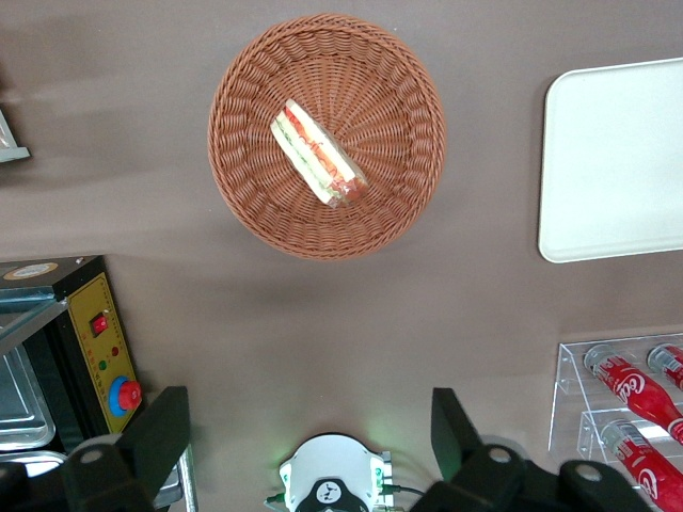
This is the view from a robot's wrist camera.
end effector to the sandwich axial ... 32.8 centimeters
the basket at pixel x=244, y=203 separation from fingertips ... 41.5 centimeters
